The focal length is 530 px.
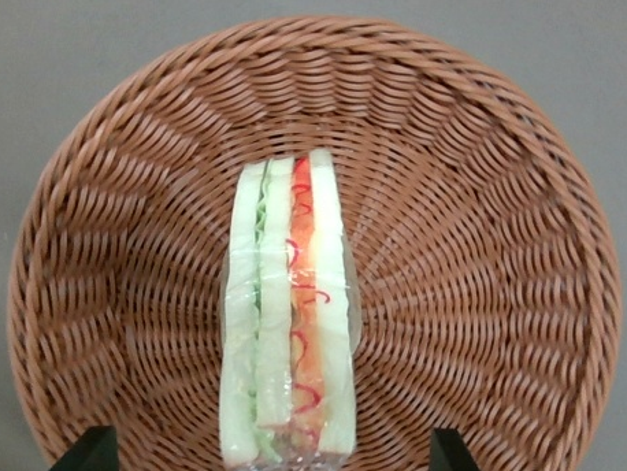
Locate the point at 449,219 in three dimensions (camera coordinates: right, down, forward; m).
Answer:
(0.074, -0.008, 0.289)

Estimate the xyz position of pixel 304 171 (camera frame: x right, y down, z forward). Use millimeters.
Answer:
(-4, -30, 254)

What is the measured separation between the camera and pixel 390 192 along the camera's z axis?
0.29 metres

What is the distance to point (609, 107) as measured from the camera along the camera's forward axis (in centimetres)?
30.1

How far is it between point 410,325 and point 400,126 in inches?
4.22

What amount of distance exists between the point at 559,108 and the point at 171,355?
257 mm

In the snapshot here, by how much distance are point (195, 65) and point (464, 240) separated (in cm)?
16.4

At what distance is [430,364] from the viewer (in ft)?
0.96

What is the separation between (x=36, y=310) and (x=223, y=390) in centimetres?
11.6

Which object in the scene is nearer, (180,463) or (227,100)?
(227,100)

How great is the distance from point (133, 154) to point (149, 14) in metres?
0.09

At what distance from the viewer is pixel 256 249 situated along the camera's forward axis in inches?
9.00

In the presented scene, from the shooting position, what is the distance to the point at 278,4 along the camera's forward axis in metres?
0.29

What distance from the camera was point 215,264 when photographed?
0.940 feet

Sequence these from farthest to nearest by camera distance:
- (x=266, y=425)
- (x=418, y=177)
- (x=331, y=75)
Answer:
(x=418, y=177)
(x=331, y=75)
(x=266, y=425)

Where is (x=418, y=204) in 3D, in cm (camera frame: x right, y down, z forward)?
(5.6, -1.6, 28.8)

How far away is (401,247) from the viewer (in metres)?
0.29

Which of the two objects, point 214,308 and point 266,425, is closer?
point 266,425

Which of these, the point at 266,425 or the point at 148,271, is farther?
the point at 148,271

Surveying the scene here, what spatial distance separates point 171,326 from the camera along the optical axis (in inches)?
11.48

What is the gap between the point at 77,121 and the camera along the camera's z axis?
29.4 centimetres

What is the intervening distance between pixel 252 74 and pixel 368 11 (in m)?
0.08

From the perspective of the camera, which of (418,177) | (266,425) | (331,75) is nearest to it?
(266,425)
